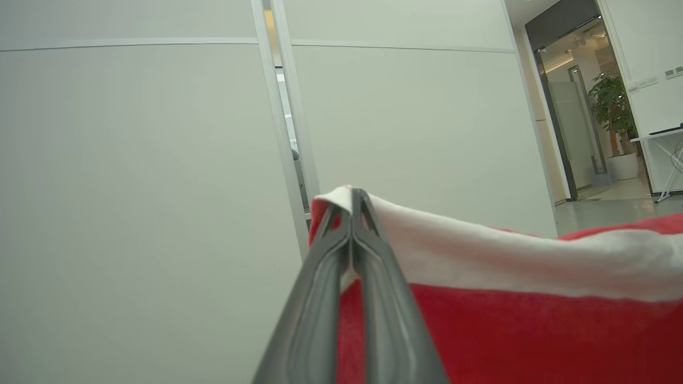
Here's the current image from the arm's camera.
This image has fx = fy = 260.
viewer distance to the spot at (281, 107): 27.4in
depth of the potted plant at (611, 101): 135.9in
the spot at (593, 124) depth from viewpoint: 143.1in
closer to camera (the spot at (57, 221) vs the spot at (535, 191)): The spot at (57, 221)
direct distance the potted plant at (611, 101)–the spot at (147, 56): 204.5in
